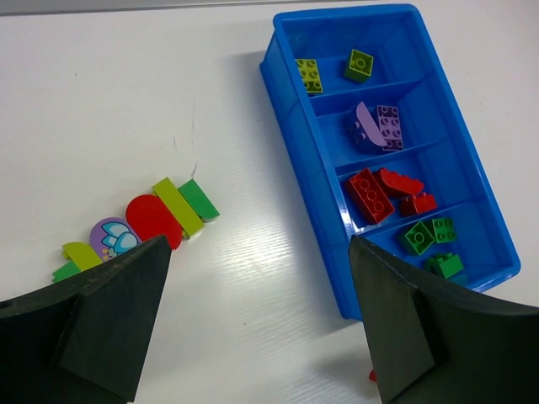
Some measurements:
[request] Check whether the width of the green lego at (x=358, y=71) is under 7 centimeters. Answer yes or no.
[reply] Yes
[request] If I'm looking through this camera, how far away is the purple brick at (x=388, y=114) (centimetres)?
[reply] 43.9 centimeters
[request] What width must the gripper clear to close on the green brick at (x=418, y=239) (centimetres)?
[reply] 3.8 centimeters
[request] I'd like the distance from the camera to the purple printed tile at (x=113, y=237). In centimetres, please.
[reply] 30.9 centimeters
